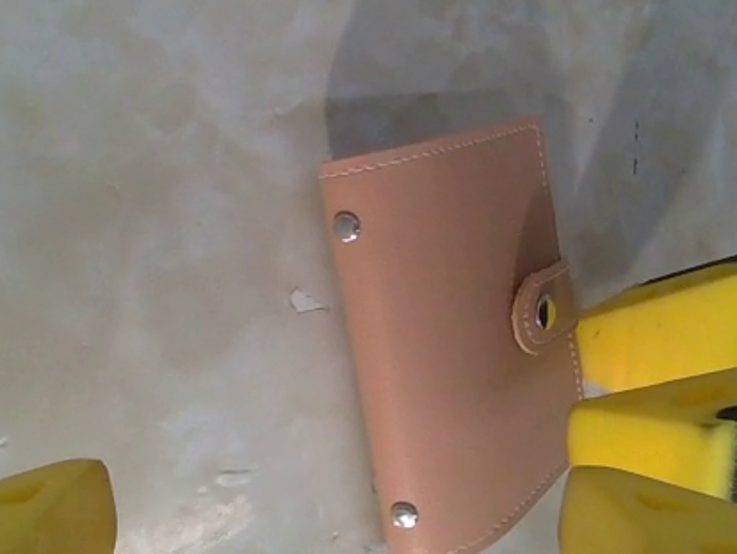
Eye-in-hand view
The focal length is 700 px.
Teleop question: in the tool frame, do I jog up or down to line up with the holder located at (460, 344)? You'd move down.
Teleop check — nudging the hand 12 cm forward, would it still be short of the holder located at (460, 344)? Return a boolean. false
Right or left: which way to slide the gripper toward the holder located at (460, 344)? The holder located at (460, 344)? right.
